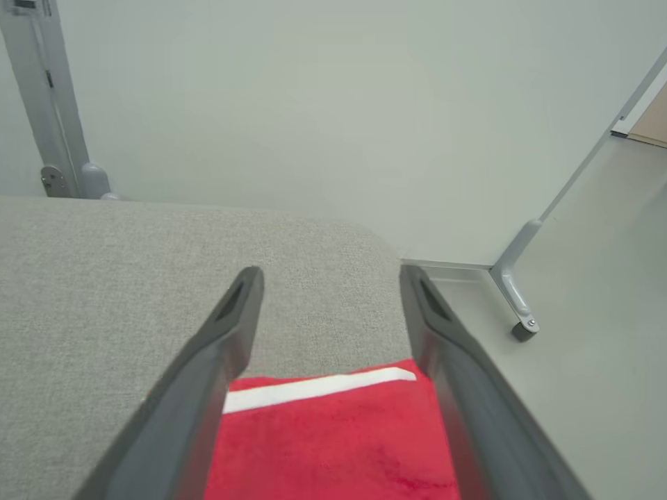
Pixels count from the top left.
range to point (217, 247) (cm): 32.4
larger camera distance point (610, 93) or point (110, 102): point (610, 93)
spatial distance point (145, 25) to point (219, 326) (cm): 52.3
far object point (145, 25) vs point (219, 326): point (145, 25)
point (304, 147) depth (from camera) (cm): 58.0
